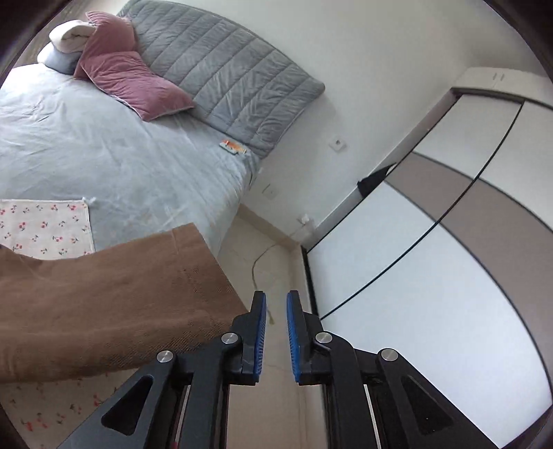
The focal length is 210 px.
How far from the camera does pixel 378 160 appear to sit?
128.3 centimetres

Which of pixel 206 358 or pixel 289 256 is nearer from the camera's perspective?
pixel 206 358

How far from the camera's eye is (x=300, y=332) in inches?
3.38

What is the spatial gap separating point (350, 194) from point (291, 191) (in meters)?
0.418

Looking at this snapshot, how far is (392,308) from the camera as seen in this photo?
736 mm

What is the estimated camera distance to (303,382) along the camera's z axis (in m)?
0.066

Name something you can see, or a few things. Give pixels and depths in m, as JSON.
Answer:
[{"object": "grey quilted headboard", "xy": [228, 79], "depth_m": 0.903}, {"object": "wardrobe", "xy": [449, 242], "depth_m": 0.640}]

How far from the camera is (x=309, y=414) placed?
745mm

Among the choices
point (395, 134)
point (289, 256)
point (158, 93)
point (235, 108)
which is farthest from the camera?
point (289, 256)

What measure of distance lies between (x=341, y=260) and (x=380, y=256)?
11.17 inches

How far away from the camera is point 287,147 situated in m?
1.247

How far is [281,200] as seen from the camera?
4.806 feet

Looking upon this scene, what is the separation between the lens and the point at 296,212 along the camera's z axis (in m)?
1.525

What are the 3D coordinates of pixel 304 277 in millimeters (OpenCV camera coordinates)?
(177, 225, 1367)

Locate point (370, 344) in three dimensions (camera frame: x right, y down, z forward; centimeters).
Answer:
(36.8, 40.4, 71.8)

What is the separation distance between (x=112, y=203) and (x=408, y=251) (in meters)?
1.033

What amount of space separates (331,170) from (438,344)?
3.903 ft

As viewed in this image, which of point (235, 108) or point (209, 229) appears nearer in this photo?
point (209, 229)
